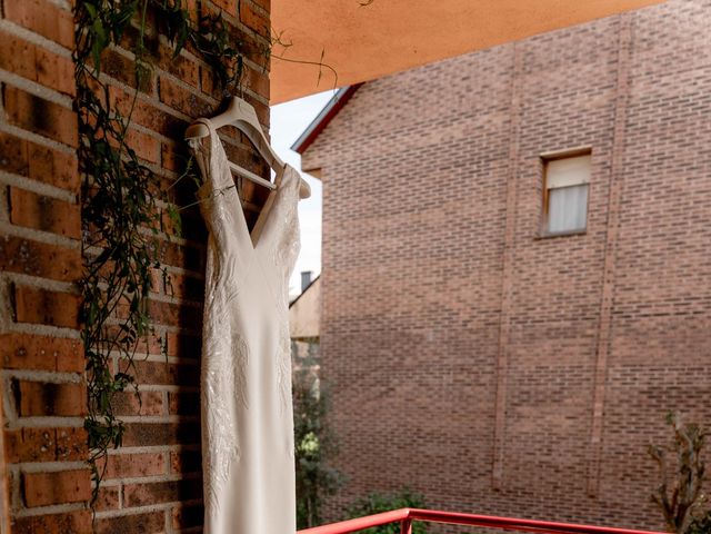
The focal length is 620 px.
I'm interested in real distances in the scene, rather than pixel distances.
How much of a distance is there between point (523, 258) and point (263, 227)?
6305 mm

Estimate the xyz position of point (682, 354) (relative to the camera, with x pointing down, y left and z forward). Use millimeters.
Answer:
(908, -3408, 6480)

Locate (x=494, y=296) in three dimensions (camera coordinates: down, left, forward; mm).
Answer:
(357, -1692, 7551)

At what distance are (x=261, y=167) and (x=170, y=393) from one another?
24.7 inches

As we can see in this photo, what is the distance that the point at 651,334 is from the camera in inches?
261

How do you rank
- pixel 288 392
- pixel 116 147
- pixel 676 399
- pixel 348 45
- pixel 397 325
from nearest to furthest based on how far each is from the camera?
pixel 116 147
pixel 288 392
pixel 348 45
pixel 676 399
pixel 397 325

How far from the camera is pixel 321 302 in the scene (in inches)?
348

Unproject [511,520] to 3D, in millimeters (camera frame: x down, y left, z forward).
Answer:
(1110, -686, 2732)

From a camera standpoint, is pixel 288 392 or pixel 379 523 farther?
pixel 379 523

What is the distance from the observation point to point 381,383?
27.1 feet

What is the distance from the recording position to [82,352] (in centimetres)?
89

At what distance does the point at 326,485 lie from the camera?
7.96 meters

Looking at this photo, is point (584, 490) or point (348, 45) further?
point (584, 490)

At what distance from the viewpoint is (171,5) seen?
1.31m

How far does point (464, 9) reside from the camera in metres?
2.28

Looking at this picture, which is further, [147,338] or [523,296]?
[523,296]

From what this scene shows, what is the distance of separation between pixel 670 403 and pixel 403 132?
457 cm

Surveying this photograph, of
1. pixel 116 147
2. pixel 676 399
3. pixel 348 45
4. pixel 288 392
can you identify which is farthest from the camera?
pixel 676 399

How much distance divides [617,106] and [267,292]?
6705mm

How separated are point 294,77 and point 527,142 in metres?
5.33

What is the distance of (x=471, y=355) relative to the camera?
7.65 meters

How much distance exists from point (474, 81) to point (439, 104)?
0.53 m

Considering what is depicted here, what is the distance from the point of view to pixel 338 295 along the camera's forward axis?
8711mm
